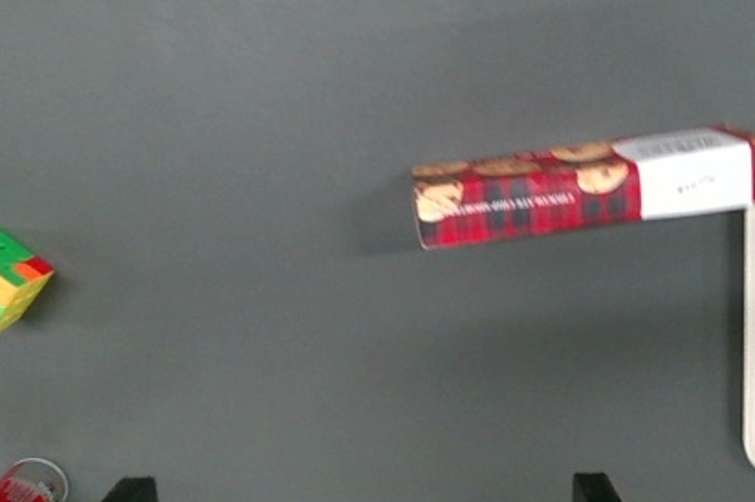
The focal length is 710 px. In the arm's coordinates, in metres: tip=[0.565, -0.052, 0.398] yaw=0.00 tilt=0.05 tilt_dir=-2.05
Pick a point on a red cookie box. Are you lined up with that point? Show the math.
Red cookie box: at (697, 171)
Spot straight below the gripper: (406, 209)
Error right in the image ≈ 0.188 m
Error up in the image ≈ 0.037 m
Image right, in the arm's axes = (cos(yaw), sin(yaw)) = (cos(0.00), sin(0.00)) = (1.000, 0.000)
Image up, in the arm's axes = (-sin(yaw), cos(yaw)) = (0.000, 1.000)
Move = error right · image right + error up · image up = 0.188 · (1.000, 0.000) + 0.037 · (0.000, 1.000) = (0.188, 0.037) m
New position = tip + move = (0.565, -0.052) + (0.188, 0.037) = (0.753, -0.015) m
Distance to move = √(0.188² + 0.037²) = 0.192 m
Lined up (within 0.02 m)? 0.192 ≥ 0.02, so no
